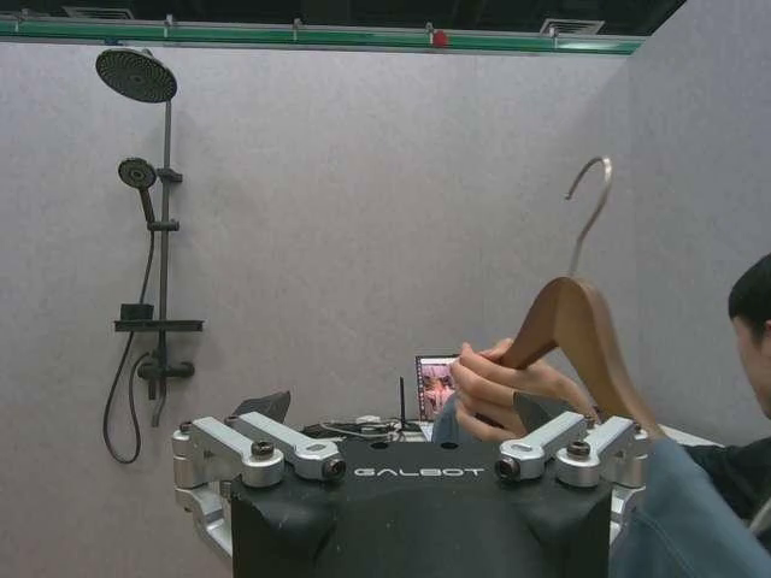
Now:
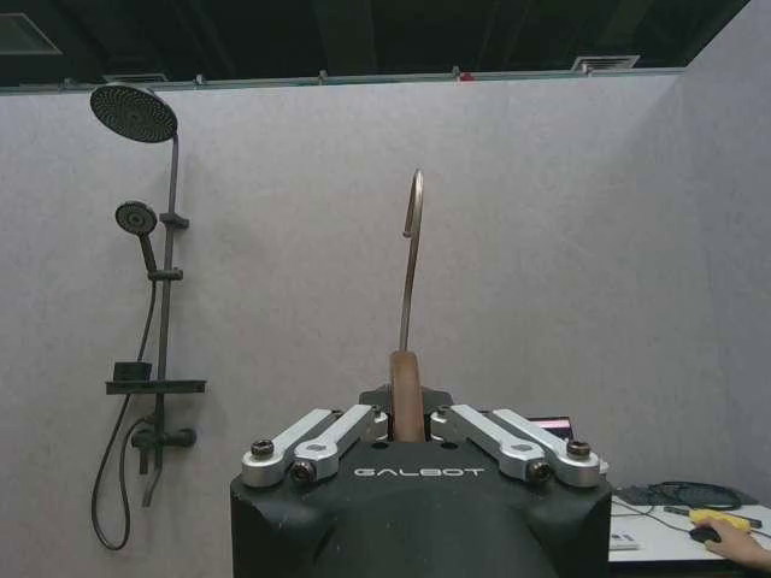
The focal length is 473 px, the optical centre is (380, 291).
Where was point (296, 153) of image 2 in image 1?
[283, 115]
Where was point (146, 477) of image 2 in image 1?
[153, 402]
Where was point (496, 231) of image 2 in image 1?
[461, 195]
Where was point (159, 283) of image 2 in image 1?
[157, 233]
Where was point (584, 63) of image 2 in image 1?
[552, 25]
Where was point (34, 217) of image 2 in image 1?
[31, 166]
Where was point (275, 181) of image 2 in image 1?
[263, 140]
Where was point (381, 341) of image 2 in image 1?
[357, 288]
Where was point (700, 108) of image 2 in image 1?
[640, 93]
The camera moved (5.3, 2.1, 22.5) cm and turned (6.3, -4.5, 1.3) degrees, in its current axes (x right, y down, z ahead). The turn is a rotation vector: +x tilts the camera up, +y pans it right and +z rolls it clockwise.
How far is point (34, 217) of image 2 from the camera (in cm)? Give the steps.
Match in image 1: (31, 166)
Lens distortion: small
Corrected for the turn = (31, 166) rotated by (-6.3, 4.5, -1.3) degrees = (90, 232)
Disparity in x = 90 - 34 = 56 px
Pixels from centre = 90 - 380 = -290 px
Depth = (focal length * move right - pixels from centre * move ahead) / disparity = (473 * 5.3 - (-290) * 22.5) / 56 = (2506.9 - (-6525)) / 56 = 9031.9 / 56 = 161.3 cm
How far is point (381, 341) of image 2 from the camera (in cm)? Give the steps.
Match in image 1: (357, 288)
Lens distortion: small
Corrected for the turn = (357, 288) rotated by (-6.3, 4.5, -1.3) degrees = (395, 340)
Disparity in x = 395 - 381 = 14 px
Pixels from centre = 395 - 380 = 15 px
Depth = (focal length * move right - pixels from centre * move ahead) / disparity = (473 * 5.3 - 15 * 22.5) / 14 = (2506.9 - 337.5) / 14 = 2169.4 / 14 = 155.0 cm
